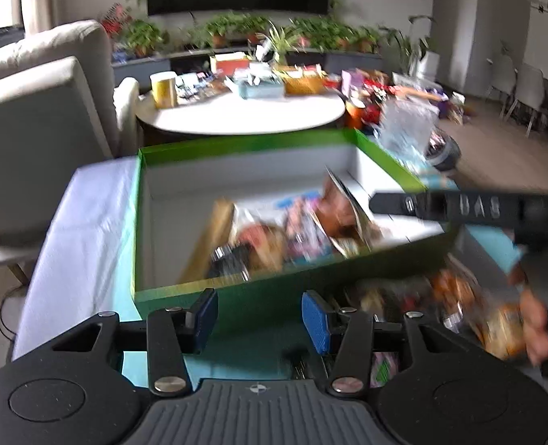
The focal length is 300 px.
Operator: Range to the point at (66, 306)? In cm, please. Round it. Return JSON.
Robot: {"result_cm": 22}
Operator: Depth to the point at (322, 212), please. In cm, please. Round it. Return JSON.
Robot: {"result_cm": 25}
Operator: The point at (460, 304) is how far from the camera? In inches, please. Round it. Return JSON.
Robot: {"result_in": 8}
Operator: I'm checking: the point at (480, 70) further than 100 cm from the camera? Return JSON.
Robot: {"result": true}
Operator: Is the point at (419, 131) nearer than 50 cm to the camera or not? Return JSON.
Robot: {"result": true}
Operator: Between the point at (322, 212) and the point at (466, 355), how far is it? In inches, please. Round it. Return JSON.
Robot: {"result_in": 8}
